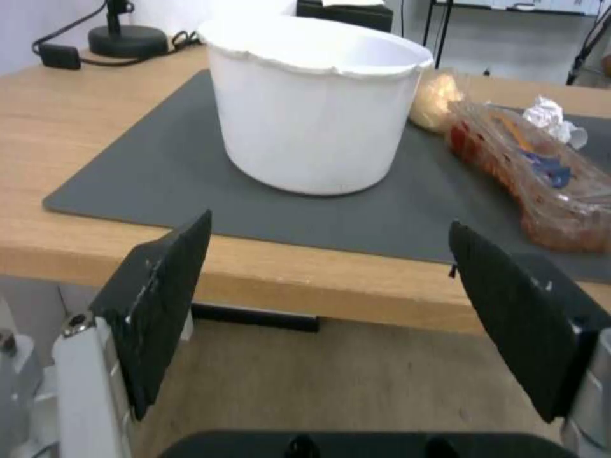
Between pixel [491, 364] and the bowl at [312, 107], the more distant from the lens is pixel [491, 364].
